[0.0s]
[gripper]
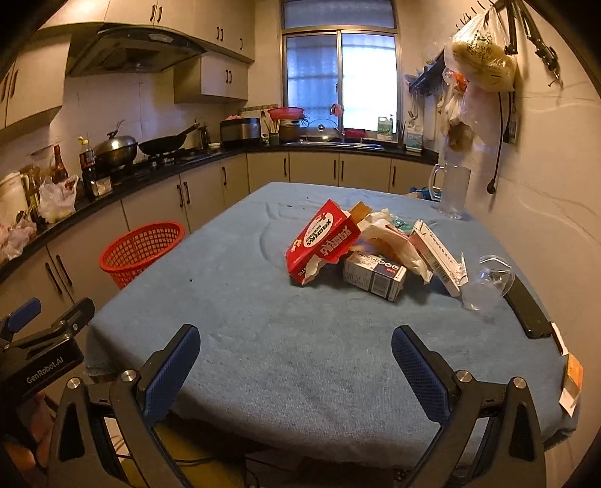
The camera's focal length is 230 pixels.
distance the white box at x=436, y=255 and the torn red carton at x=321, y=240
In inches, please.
about 6.2 in
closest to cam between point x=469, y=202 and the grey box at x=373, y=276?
the grey box at x=373, y=276
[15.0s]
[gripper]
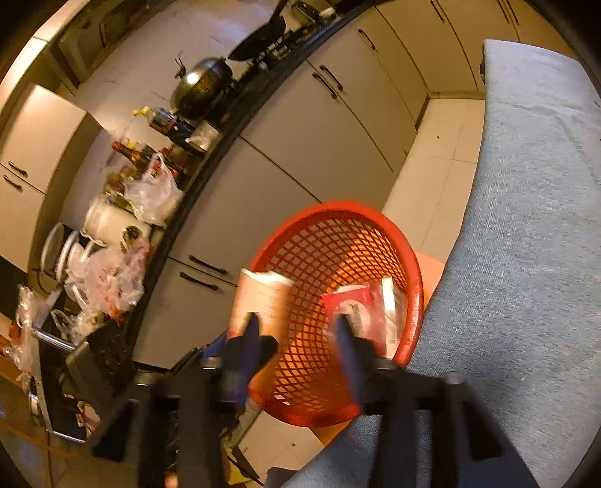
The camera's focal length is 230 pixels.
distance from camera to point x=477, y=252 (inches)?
about 4.4 in
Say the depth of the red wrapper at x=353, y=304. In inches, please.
about 11.5 in
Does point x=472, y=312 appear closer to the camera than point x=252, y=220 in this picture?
yes
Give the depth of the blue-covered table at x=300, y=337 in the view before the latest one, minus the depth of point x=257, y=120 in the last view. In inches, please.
-13.6 in
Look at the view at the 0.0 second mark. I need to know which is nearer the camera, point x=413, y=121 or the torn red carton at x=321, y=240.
the torn red carton at x=321, y=240
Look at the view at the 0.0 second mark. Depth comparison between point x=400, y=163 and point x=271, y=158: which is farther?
point x=271, y=158
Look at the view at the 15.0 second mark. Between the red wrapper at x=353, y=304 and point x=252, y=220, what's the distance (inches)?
about 18.3 in
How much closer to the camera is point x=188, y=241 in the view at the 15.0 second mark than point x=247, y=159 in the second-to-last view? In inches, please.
42.3 in
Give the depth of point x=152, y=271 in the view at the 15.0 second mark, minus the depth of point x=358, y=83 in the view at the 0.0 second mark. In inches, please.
-41.8 in
